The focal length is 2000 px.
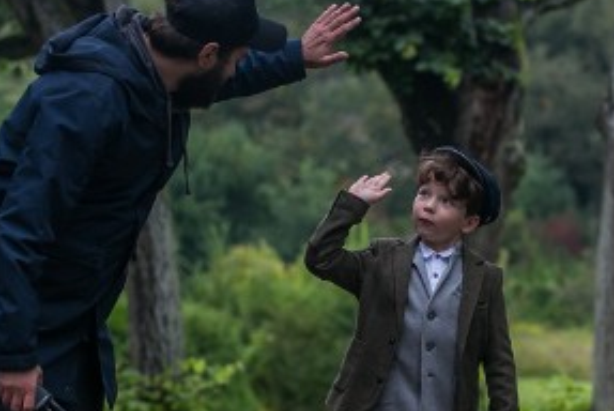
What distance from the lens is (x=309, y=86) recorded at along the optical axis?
61.0 metres

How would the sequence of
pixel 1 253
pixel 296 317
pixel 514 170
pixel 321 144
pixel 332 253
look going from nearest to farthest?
pixel 1 253, pixel 332 253, pixel 514 170, pixel 296 317, pixel 321 144

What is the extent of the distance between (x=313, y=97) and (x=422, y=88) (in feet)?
131

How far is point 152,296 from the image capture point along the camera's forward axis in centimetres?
1992

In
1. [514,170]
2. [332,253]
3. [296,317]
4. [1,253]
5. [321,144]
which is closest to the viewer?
[1,253]

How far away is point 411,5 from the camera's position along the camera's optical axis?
18885 mm

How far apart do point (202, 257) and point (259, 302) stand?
1276 centimetres

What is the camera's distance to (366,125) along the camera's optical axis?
56.7m

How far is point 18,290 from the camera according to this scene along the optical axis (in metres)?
5.92

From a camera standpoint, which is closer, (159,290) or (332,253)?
(332,253)

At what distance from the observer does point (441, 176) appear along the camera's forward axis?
708cm

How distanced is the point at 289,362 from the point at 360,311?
23814 millimetres

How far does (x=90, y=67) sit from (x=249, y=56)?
777 mm

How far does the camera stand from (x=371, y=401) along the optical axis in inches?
278

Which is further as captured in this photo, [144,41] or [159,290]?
[159,290]

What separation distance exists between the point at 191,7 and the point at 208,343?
2245cm

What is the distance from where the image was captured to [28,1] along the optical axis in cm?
1995

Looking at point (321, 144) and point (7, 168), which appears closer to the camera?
point (7, 168)

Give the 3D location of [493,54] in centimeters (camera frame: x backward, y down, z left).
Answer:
(-1914, -145, -178)

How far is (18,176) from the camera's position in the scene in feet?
19.7

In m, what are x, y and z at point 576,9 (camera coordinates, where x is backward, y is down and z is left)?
(-59.00, -5.80, -7.98)

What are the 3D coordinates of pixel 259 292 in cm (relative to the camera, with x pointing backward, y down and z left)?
(-3064, 133, 72)

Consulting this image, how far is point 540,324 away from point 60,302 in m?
39.9
